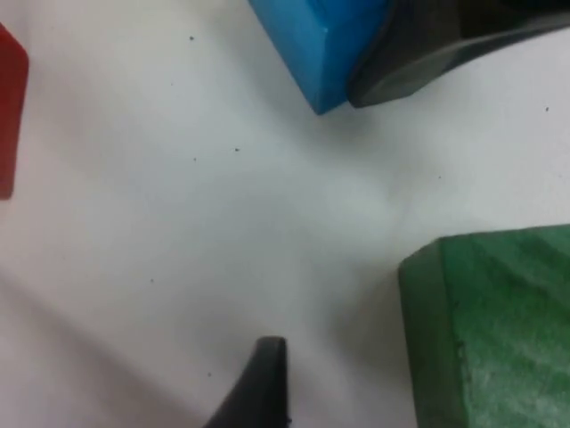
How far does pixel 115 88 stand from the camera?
0.573ft

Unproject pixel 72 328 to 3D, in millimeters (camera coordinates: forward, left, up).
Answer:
(159, 62, -30)

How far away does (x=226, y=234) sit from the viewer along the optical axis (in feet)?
0.535

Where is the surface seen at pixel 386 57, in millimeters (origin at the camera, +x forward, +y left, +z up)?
(124, -22, 37)

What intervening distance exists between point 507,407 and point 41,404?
12.3 centimetres

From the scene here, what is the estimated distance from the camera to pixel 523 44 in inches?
6.75

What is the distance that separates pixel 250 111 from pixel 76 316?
8.0 centimetres

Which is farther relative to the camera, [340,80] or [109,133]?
[109,133]

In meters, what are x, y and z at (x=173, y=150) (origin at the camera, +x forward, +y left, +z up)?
(0.169, 0.036, 0.023)

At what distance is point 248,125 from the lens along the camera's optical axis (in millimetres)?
170

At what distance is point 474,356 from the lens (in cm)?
10.5

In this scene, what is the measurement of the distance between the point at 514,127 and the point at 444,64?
55mm

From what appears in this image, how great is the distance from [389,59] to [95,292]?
105mm

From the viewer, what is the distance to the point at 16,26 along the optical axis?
0.181 metres

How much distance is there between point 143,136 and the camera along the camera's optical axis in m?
0.171

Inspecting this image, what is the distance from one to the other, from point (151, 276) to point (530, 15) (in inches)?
4.66

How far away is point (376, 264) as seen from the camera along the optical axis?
15.9cm

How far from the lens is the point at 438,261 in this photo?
11.2 cm
